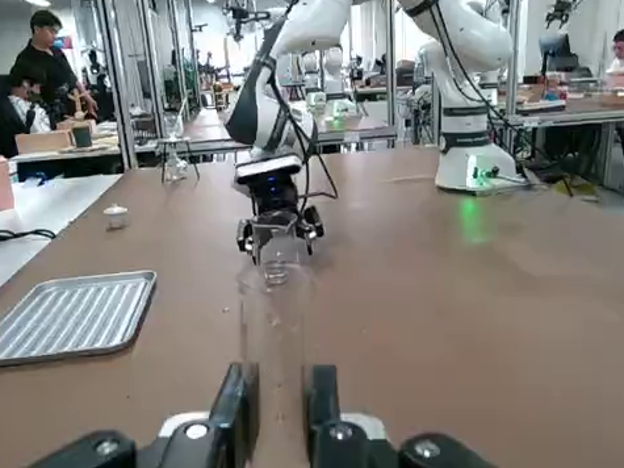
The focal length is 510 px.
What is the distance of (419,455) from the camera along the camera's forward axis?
101 millimetres

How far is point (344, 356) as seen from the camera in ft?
1.970

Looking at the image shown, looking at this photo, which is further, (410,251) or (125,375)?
(410,251)

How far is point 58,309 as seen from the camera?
761mm

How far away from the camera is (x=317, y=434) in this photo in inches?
4.41

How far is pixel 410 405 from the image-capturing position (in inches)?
20.08

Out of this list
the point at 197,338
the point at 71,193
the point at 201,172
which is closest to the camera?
the point at 197,338

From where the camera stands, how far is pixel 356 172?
1.583 m

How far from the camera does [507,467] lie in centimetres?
42.5

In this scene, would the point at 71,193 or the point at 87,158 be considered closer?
the point at 71,193

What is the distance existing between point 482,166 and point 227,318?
0.833 meters

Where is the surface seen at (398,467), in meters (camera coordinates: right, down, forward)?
(0.018, 0.048, 0.106)

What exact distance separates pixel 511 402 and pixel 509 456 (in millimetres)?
76

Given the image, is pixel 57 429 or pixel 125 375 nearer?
pixel 57 429

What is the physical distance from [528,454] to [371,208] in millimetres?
799

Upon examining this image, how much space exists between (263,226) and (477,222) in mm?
467

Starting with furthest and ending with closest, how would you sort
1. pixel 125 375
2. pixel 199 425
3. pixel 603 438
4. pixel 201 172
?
pixel 201 172 > pixel 125 375 > pixel 603 438 > pixel 199 425

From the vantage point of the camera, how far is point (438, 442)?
0.103 m

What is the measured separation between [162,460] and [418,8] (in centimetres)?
117.9

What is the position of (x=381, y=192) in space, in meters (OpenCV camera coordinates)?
(0.181, -0.108, 1.327)

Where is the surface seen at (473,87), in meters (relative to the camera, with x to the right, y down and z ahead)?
(0.386, -0.350, 1.209)

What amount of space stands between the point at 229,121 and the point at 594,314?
653 millimetres

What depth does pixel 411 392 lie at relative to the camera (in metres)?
0.531
